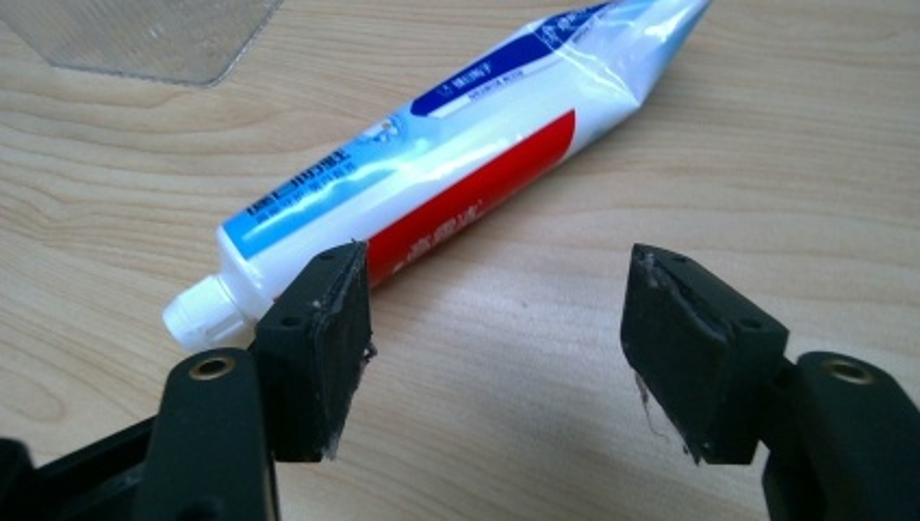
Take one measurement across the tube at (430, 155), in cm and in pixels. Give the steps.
Actual size ≈ 4.0 cm
Edge pixels: (401, 109), (473, 220)
Size in pixels = sqrt((473 - 401)^2 + (220 - 109)^2) = 132 px
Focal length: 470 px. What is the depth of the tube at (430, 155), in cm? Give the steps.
Depth = focal length * actual size / size in pixels = 470 * 4.0 / 132 = 14.2 cm
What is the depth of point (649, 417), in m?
0.127
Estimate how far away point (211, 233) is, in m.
0.169
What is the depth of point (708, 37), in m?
0.197
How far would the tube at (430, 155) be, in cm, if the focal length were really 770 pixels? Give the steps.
Depth = focal length * actual size / size in pixels = 770 * 4.0 / 132 = 23.3 cm
